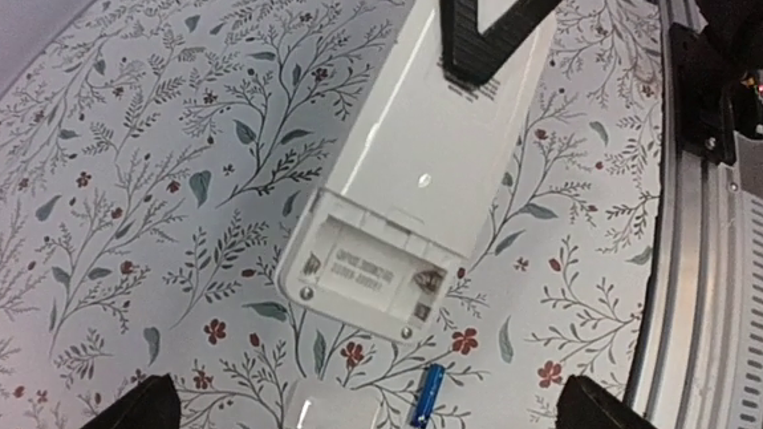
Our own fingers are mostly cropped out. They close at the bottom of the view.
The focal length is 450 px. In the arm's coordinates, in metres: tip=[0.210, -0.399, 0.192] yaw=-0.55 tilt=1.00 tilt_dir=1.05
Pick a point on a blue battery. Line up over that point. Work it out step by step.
Blue battery: pixel (430, 389)
Spot straight below the gripper: (385, 426)
Offset right in the image: about 0.029 m
Offset up in the image: about 0.022 m
Image right, in the arm's axes = (cos(yaw), sin(yaw)) = (cos(-0.55), sin(-0.55)) = (0.853, -0.523)
Image up, in the arm's axes = (-sin(yaw), cos(yaw)) = (0.523, 0.853)
Move = offset right * image right + offset up * image up = 0.029 * (0.853, -0.523) + 0.022 * (0.523, 0.853) = (0.036, 0.004) m
New position = tip + move = (0.210, -0.399) + (0.036, 0.004) = (0.246, -0.395) m
Length of the move = sqrt(0.036^2 + 0.004^2) = 0.036 m
Already lined up (within 0.02 m)? 0.036 >= 0.02, so no
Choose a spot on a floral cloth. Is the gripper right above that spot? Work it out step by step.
Floral cloth: pixel (126, 195)
Spot straight below the gripper: (385, 426)
Offset right in the image: about -0.217 m
Offset up in the image: about 0.170 m
Image right, in the arm's axes = (cos(yaw), sin(yaw)) = (cos(-0.55), sin(-0.55)) = (0.853, -0.523)
Image up, in the arm's axes = (-sin(yaw), cos(yaw)) = (0.523, 0.853)
Move = offset right * image right + offset up * image up = -0.217 * (0.853, -0.523) + 0.170 * (0.523, 0.853) = (-0.096, 0.259) m
New position = tip + move = (0.210, -0.399) + (-0.096, 0.259) = (0.114, -0.140) m
Length of the move = sqrt((-0.096)^2 + 0.259^2) = 0.276 m
Lined up (within 0.02 m)? 0.276 >= 0.02, so no
